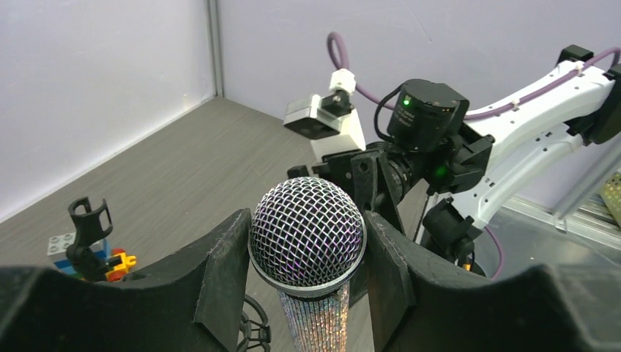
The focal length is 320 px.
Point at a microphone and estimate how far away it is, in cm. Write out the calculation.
Location: (307, 242)
Opposite edges: (250, 253), (353, 273)
Apparent size = √((353 - 250)² + (273 - 253)²) = 105 px
Actual size ≈ 4.3 cm
Depth = focal length · actual size / apparent size = 320 · 4.3 / 105 = 13.1 cm
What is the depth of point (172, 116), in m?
0.89
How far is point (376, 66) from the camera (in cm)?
75.1
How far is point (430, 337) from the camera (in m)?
0.06
